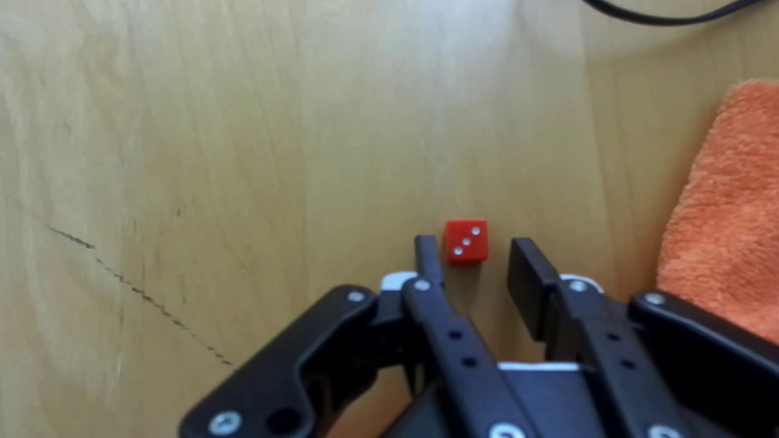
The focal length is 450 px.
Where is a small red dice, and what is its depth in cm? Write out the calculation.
Location: (466, 250)
Opposite edges: (465, 219), (465, 264)
Apparent size = 264 - 219 = 45 px
True size ≈ 1.7 cm
Depth = focal length · true size / apparent size = 450 · 1.7 / 45 = 17.0 cm
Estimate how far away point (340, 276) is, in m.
0.18
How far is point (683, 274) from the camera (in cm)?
14.8
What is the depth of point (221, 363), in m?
0.18
